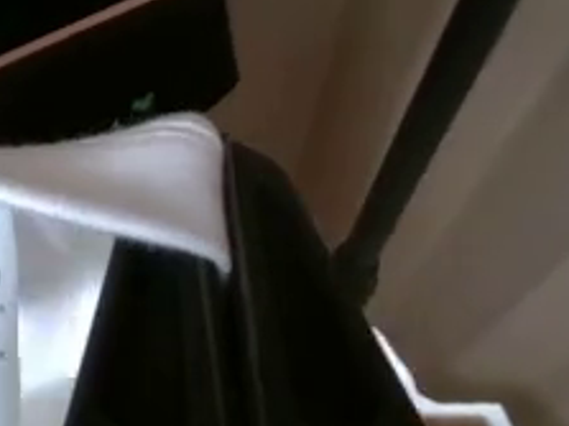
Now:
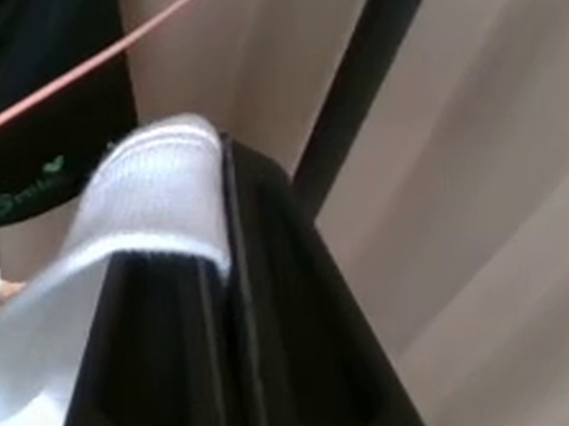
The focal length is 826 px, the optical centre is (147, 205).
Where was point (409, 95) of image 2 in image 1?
[539, 20]
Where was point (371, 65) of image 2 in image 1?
out of view
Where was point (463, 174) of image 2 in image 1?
out of view
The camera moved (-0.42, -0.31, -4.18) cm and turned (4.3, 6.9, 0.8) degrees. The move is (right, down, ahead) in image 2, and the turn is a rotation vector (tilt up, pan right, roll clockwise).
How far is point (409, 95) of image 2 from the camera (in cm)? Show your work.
Match in image 1: (539, 20)
Lens distortion: small
With the camera's turn undone = (539, 20) rotated by (-4.3, -6.9, -0.8) degrees = (417, 87)
Parallax in x = 417 − 409 = 8 px, too small to triangulate
Estimated depth ≈ 80.6 cm
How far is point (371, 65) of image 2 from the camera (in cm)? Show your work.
Match in image 1: out of view, so can't triangulate
Estimated depth ≈ 33.1 cm
